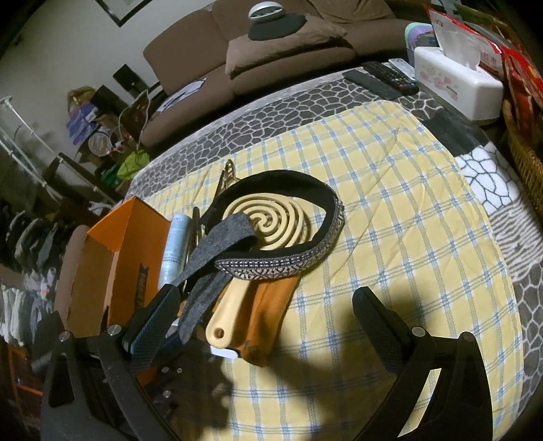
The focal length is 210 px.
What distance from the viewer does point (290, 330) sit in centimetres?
18.7

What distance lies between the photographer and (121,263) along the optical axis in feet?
0.719

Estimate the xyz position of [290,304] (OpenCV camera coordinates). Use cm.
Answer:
(2.4, 7.9, 19.9)

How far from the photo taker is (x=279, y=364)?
0.568 feet

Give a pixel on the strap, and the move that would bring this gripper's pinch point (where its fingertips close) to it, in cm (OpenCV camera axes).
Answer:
(210, 257), offset (-5.4, -0.6, 6.3)

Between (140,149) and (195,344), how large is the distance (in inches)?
52.48

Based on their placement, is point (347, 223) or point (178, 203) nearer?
point (347, 223)

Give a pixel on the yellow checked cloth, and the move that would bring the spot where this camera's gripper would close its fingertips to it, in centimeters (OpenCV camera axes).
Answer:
[390, 237], offset (12.6, -2.4, 5.8)

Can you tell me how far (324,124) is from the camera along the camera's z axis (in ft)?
1.037

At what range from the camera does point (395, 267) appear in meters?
0.172

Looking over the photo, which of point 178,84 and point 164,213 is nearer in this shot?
point 164,213

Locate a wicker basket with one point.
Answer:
(522, 149)

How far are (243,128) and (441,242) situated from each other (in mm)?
418

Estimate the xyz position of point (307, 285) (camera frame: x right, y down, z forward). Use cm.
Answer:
(4.2, 6.0, 20.1)

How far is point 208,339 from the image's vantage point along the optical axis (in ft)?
0.572

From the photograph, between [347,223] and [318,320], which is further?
[347,223]

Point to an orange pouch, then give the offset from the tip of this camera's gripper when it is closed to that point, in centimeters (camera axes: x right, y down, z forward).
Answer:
[268,308], offset (0.1, 4.4, 6.1)

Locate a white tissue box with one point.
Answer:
(454, 84)

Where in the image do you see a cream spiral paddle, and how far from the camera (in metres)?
(271, 220), 0.231 metres

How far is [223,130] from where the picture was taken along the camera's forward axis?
0.457 m

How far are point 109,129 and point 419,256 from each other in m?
1.890

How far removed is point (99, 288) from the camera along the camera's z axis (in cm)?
34.9

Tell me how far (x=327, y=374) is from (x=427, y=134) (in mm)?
331
